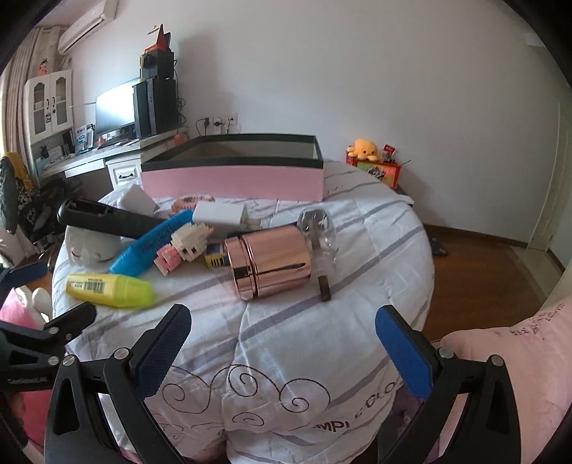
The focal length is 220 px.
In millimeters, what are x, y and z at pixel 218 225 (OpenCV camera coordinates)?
(-59, -18, 200)

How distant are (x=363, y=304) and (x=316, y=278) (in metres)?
0.042

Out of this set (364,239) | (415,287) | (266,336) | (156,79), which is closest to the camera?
(266,336)

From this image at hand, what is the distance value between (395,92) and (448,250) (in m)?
1.233

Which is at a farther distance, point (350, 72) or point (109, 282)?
point (350, 72)

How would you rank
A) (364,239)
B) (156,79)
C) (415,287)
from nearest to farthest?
(415,287) → (364,239) → (156,79)

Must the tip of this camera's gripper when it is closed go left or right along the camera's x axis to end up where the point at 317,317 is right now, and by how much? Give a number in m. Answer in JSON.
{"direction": "right", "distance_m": 0.023}

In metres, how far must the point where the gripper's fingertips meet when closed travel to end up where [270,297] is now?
0.024

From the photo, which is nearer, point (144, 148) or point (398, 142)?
point (144, 148)

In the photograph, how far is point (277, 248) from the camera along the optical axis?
5.58 inches

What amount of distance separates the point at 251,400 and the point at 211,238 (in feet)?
0.476

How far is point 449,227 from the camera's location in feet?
4.957

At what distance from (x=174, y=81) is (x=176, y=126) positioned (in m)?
0.332

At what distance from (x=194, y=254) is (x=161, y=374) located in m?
0.112

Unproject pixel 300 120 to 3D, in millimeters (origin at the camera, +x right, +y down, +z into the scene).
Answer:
(122, -780, 1223)

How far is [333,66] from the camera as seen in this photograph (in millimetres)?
990

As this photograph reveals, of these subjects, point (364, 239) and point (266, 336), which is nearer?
point (266, 336)

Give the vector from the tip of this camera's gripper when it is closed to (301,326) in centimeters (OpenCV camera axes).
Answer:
(1.2, 1.5, 0.3)

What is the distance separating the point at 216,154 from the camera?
1.557 feet

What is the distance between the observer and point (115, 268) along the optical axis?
0.149 m

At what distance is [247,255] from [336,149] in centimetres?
137.8

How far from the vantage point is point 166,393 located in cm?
9.3

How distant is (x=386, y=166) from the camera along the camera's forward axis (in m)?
1.135

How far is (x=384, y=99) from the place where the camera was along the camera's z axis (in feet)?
3.496

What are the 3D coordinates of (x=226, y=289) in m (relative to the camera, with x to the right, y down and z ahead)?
(-0.040, 0.033, 0.158)

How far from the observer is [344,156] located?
1.329 metres

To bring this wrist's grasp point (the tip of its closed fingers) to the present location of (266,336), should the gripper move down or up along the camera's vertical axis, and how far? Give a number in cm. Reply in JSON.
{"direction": "down", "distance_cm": 1.9}
